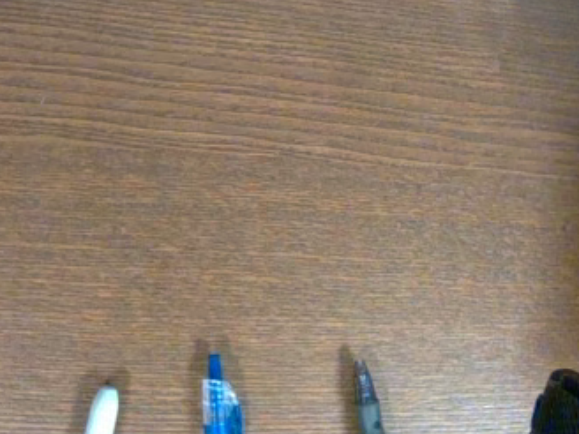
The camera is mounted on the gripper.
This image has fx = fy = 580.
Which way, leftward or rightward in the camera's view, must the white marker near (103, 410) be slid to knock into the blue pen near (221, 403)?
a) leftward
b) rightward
b
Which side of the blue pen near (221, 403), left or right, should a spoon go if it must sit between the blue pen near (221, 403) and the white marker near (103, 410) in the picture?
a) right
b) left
b
